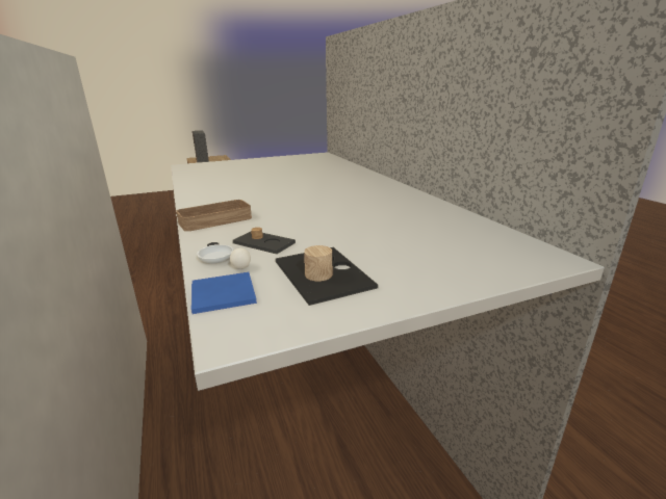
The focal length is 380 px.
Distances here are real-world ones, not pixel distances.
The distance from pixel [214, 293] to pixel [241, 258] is 11 cm.
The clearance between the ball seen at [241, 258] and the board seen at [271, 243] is 6 cm.
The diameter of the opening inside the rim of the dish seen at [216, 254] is 7 cm.
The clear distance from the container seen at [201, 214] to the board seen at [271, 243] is 10 cm.
